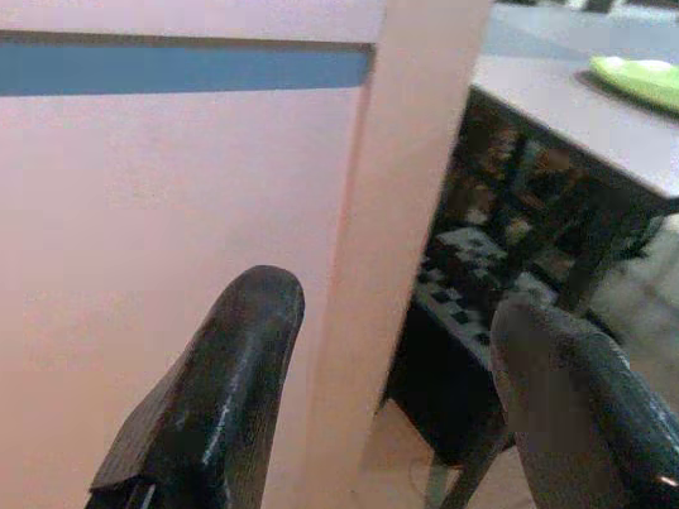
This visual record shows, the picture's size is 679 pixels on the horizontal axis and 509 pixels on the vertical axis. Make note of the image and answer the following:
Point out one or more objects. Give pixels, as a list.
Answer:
- green plate (675, 87)

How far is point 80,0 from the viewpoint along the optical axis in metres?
0.296

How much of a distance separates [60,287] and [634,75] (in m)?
0.733

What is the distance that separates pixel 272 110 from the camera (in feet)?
1.305

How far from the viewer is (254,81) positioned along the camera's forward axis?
37.8 cm

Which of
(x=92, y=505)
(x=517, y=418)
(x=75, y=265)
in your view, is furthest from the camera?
(x=75, y=265)

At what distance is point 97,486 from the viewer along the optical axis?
2.38 inches

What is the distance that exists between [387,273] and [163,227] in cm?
24.9

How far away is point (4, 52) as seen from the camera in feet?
0.994

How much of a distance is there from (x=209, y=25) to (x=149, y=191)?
0.130 meters

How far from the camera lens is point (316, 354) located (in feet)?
1.961

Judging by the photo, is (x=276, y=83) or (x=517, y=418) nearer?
(x=517, y=418)

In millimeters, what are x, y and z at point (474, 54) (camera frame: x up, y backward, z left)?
(169, -438, -115)

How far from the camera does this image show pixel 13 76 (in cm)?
31.2

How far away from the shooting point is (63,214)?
374 millimetres

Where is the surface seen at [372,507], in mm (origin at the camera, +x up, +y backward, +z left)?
(-441, -878, -57)

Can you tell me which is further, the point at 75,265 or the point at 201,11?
the point at 75,265

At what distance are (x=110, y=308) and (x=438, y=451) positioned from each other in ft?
2.405
